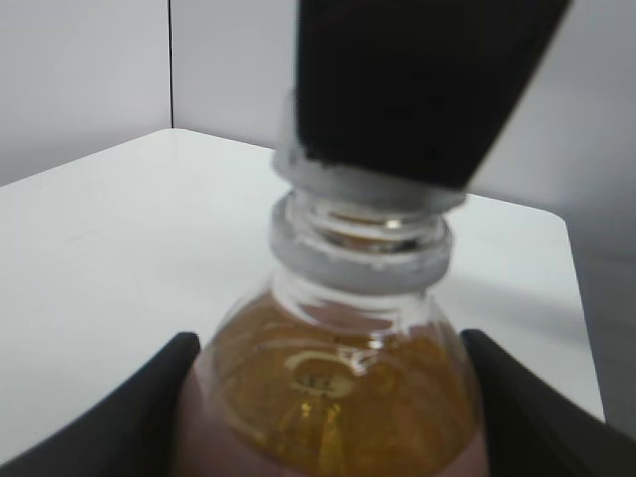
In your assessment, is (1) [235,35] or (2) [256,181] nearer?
(2) [256,181]

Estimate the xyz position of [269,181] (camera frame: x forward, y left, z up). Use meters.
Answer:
(0.592, 0.059, 0.050)

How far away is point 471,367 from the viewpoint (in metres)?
0.097

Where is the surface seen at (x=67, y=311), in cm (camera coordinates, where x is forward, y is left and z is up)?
(34.8, 17.7, -6.3)

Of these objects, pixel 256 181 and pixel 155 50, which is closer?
pixel 256 181

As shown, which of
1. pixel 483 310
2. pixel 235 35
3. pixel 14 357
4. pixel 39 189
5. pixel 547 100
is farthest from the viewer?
pixel 235 35

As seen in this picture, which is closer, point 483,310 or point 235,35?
point 483,310

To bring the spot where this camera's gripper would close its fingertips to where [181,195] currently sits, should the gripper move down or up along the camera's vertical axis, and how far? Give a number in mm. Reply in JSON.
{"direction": "up", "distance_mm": 65}

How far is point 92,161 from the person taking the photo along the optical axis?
588 millimetres

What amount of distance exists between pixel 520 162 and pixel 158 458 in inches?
23.78

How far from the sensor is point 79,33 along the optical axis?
0.599 m

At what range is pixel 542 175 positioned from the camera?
0.598 metres

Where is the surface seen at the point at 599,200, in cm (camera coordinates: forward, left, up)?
(58.4, -33.3, 2.6)

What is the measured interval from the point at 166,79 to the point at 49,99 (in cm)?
17.3

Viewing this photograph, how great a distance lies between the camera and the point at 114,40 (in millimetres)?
641

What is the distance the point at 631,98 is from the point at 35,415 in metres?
0.610

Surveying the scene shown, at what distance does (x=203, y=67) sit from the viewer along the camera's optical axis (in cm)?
69.4

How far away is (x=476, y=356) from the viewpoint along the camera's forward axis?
0.101 m

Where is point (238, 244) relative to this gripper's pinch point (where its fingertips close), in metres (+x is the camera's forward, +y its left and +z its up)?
(0.333, 0.076, 0.014)

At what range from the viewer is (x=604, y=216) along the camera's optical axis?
58.9 centimetres

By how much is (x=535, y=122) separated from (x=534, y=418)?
564 millimetres

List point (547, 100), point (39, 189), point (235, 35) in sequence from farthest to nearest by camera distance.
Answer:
point (235, 35), point (547, 100), point (39, 189)

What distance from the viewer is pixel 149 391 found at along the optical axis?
89 millimetres

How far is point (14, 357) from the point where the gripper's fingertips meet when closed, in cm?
26.9

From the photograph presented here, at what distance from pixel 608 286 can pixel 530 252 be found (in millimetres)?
198

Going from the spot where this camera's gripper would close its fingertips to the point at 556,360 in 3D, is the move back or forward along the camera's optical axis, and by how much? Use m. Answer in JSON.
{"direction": "forward", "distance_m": 0.234}

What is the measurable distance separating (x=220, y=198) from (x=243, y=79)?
22.3 centimetres
